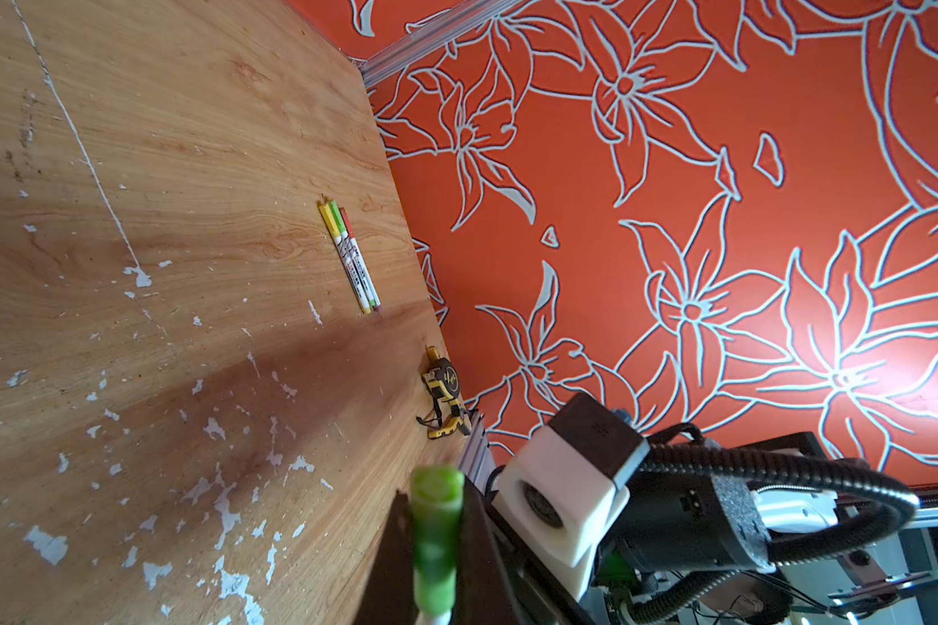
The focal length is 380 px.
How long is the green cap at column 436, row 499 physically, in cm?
close to 2.8 cm
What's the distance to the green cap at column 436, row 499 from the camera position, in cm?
Close to 8.4 cm.
